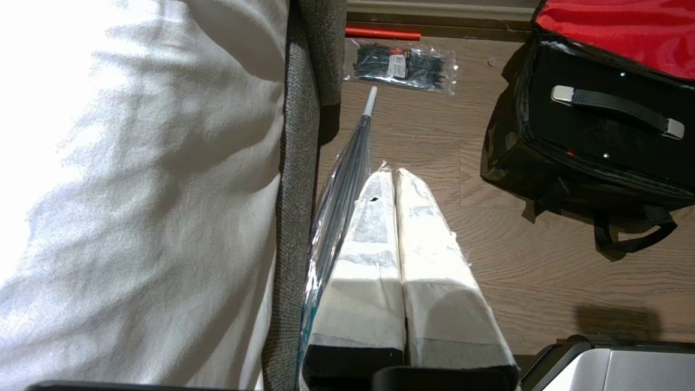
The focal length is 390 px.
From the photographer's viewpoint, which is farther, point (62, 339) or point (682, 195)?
point (682, 195)

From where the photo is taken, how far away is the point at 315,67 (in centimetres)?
54.7

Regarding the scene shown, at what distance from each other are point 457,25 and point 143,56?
752mm

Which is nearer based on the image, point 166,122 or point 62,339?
point 62,339

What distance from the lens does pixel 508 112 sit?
62.9cm

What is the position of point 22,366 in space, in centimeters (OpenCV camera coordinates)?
(-10.2, 5.4, 12.2)

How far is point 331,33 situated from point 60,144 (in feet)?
1.327

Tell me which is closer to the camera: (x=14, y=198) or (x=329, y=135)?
(x=14, y=198)

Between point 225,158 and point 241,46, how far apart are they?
0.080 m

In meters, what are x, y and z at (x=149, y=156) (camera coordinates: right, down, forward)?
(-0.088, -0.017, 0.173)

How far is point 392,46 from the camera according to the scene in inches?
31.98

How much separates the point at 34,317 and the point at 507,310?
2.171 ft

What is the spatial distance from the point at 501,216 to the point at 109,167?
2.182ft

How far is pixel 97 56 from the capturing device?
15.8 cm

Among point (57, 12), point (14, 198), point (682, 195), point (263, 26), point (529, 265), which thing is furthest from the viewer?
point (529, 265)

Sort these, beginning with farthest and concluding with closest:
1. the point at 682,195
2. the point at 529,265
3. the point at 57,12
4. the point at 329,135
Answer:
the point at 329,135
the point at 529,265
the point at 682,195
the point at 57,12

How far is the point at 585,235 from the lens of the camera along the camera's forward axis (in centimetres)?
68.7

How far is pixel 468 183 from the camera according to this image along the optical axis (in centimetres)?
72.4

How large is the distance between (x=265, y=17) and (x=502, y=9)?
59.9 centimetres

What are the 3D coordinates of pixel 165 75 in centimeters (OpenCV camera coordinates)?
(-8.6, -5.6, 18.4)

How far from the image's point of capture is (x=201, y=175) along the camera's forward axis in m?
0.224

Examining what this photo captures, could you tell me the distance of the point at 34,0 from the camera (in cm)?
15.2

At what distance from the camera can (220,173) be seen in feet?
0.813
